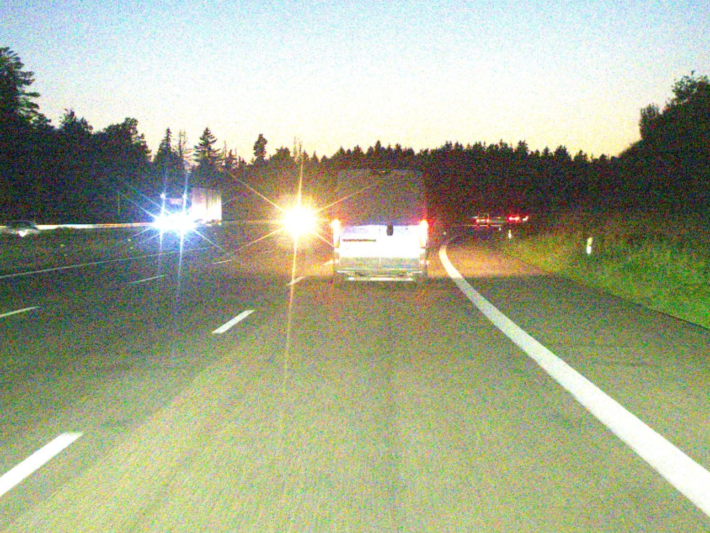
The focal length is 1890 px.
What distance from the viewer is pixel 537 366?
19528mm

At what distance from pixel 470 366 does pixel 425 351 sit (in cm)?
240

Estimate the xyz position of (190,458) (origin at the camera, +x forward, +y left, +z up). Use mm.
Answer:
(12009, 1042, -1204)

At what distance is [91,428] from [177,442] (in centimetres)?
96

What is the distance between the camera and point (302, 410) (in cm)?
1492

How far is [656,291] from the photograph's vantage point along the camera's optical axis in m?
36.7

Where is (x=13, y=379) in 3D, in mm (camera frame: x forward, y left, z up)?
(17489, 3149, -1033)

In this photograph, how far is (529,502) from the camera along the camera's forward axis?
1034cm

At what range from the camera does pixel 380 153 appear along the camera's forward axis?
124ft

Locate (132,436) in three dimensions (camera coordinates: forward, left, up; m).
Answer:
(13.21, 1.55, -1.17)

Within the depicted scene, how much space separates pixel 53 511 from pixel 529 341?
47.1ft

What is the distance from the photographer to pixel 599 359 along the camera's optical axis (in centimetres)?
2053

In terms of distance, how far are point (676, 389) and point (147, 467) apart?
7.13m

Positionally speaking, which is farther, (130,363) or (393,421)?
(130,363)

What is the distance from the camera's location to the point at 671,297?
110 ft

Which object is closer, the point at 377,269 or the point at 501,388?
the point at 501,388

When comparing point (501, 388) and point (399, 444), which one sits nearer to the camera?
point (399, 444)

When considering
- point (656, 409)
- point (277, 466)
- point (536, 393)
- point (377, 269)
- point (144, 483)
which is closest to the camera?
point (144, 483)

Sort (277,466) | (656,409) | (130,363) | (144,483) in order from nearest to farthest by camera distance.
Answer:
(144,483), (277,466), (656,409), (130,363)

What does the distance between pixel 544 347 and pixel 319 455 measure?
34.9 ft

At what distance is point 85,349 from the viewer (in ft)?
69.6

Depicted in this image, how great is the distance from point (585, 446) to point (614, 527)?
3.22m

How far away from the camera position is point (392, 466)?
11.8m
